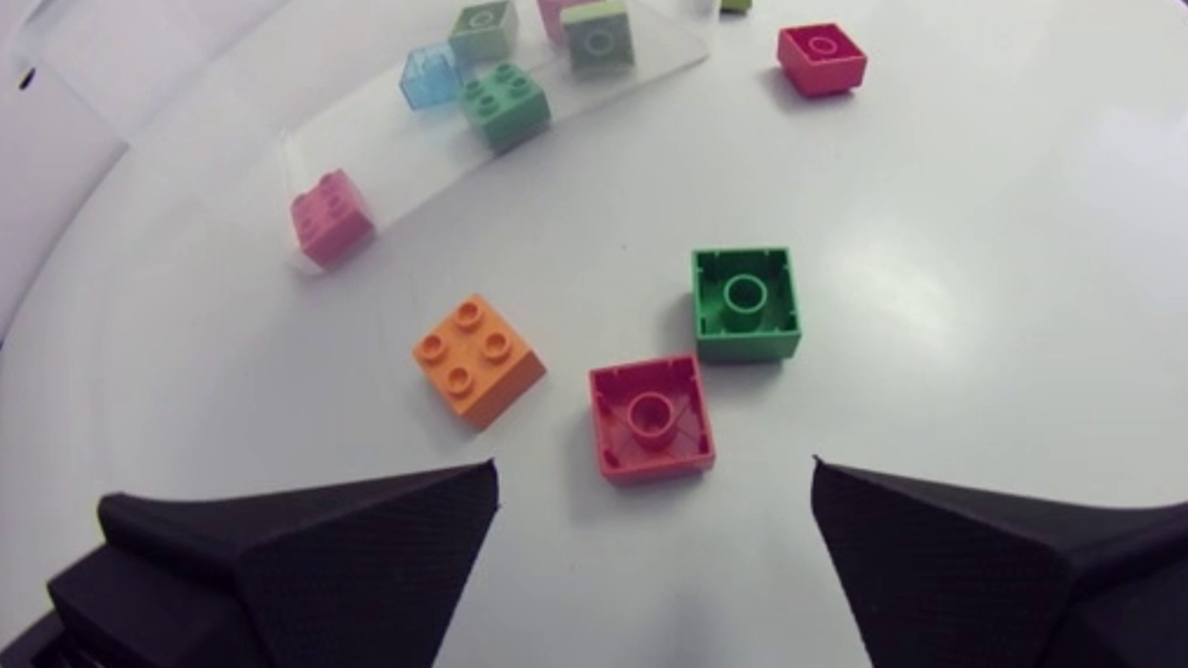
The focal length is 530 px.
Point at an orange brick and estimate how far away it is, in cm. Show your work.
Location: (481, 362)
Edge pixels: (439, 396), (512, 329)
Size in the image = √((512 − 439)² + (396 − 329)²) = 99 px
True size ≈ 3.1 cm
Distance = focal length × true size / size in the image = 530 × 3.1 / 99 = 16.6 cm
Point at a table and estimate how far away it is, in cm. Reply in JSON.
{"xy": [1050, 237], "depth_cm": 18.6}
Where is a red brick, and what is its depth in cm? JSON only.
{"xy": [654, 416], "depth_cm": 15.5}
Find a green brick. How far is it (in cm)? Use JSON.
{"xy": [746, 305], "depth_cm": 17.3}
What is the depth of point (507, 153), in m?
0.22
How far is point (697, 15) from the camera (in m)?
0.21
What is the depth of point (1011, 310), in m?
0.17
